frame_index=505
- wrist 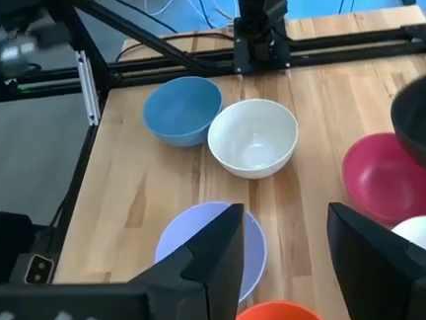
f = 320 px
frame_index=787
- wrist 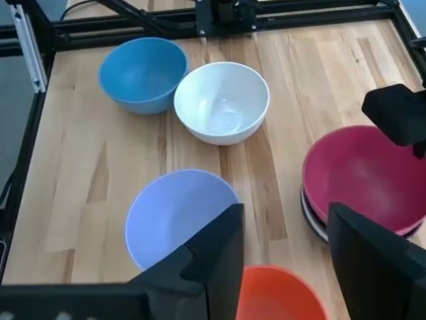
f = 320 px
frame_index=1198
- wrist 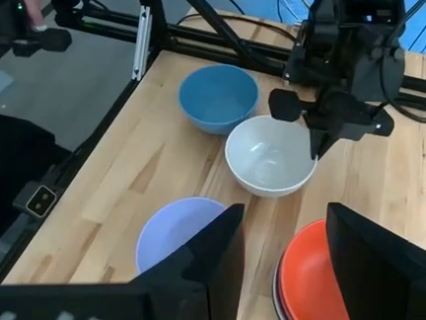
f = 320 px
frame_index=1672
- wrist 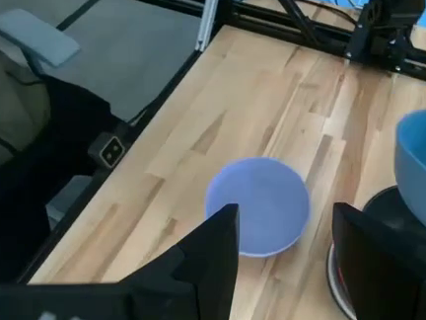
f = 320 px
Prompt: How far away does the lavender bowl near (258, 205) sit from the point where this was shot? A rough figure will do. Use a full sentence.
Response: The range from the camera to the lavender bowl near (258, 205) is 0.48 m.

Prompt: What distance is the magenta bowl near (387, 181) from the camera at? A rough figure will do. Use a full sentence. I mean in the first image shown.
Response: The magenta bowl near (387, 181) lies at roughly 0.49 m from the camera.

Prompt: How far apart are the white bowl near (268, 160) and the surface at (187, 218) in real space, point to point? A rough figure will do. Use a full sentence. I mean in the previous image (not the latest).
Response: As the crow flies, the white bowl near (268, 160) to the surface at (187, 218) is 0.19 m.

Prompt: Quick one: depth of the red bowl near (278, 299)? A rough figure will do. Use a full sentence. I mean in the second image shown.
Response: The estimated depth of the red bowl near (278, 299) from the camera is 0.39 m.

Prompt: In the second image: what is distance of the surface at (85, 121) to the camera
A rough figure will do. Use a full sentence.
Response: The range from the camera to the surface at (85, 121) is 0.61 m.

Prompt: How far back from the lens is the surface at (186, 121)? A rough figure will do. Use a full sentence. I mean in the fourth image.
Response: Seen from the camera, the surface at (186, 121) lies at a depth of 0.63 m.

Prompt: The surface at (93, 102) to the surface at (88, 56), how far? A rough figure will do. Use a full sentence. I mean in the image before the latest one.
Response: From the surface at (93, 102) to the surface at (88, 56) it is 0.41 m.

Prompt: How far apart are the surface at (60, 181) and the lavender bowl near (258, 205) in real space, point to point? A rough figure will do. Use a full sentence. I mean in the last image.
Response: In the real scene, the surface at (60, 181) and the lavender bowl near (258, 205) are separated by 0.64 m, point to point.

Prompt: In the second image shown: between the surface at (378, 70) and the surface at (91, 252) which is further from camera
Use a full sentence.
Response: Of the pair the surface at (378, 70) and the surface at (91, 252), the one farther out is the surface at (378, 70).

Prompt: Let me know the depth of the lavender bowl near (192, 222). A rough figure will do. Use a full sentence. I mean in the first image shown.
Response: The range from the camera to the lavender bowl near (192, 222) is 0.47 m.

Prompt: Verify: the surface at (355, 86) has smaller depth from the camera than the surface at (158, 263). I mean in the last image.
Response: no

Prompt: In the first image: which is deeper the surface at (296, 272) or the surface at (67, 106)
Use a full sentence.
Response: Between the surface at (296, 272) and the surface at (67, 106), the more distant from the lens is the surface at (67, 106).

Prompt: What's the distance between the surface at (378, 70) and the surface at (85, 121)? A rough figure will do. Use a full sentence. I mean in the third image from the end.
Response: The distance of the surface at (378, 70) from the surface at (85, 121) is about 0.57 m.

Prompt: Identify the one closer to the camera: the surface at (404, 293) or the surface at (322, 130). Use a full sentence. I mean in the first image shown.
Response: Comparing how far the surface at (404, 293) and the surface at (322, 130) are from the camera, the nearer is the surface at (404, 293).

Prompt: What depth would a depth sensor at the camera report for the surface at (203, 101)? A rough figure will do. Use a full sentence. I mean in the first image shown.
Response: In camera coordinates, the surface at (203, 101) has a depth of 0.64 m.

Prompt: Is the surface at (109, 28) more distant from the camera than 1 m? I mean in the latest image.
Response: yes

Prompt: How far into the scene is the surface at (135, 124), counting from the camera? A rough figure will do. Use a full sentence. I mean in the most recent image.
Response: Relative to the camera, the surface at (135, 124) sits at a depth of 0.63 m.

